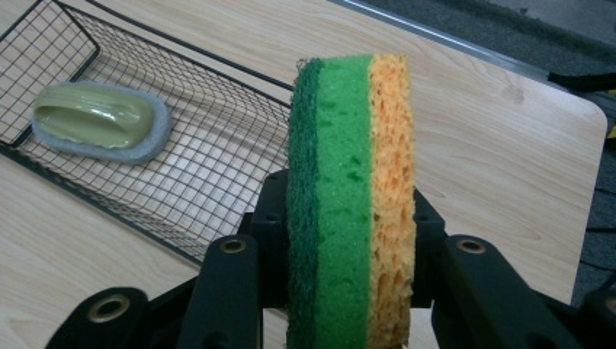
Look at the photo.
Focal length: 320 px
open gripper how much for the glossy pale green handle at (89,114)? ~5.6 centimeters.
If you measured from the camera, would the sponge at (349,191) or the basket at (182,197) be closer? The sponge.
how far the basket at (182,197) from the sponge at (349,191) ~29.1 centimeters.
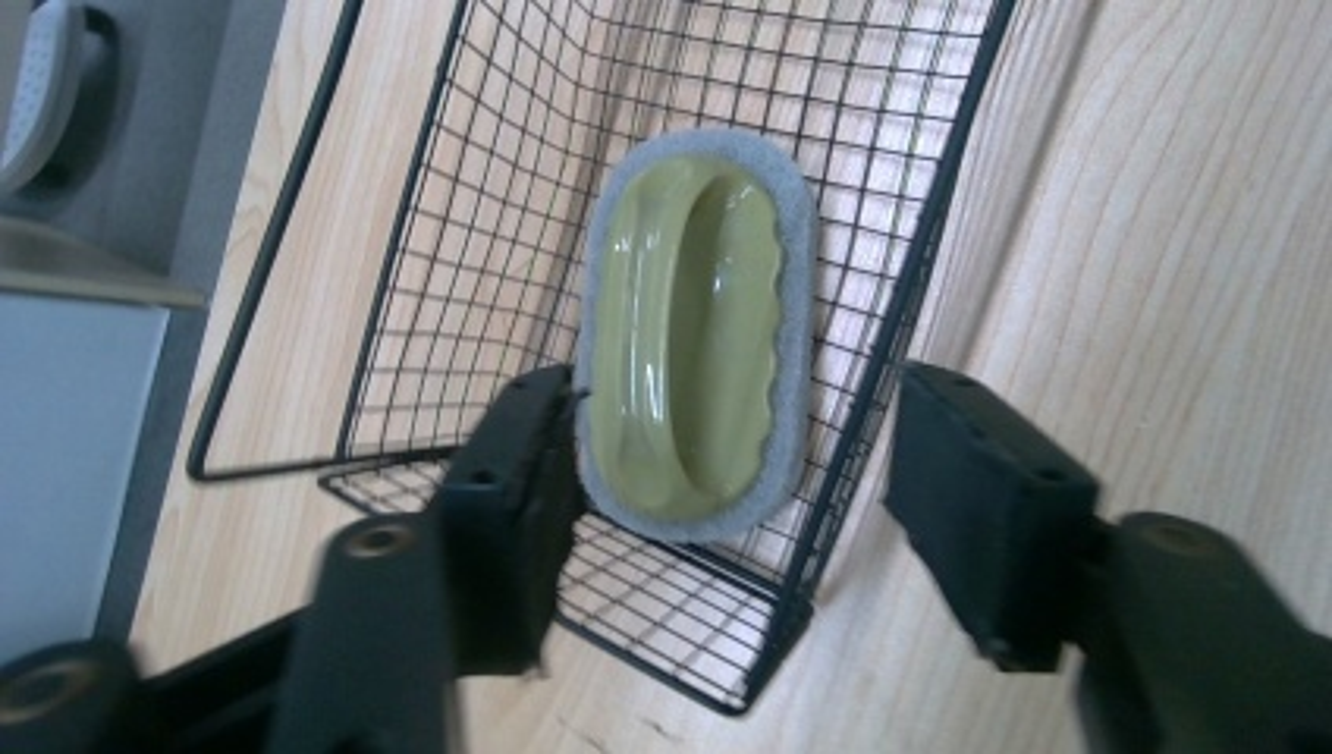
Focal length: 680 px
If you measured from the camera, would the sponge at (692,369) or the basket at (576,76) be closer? The sponge.
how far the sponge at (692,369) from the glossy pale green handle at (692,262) ~3.1 centimeters.
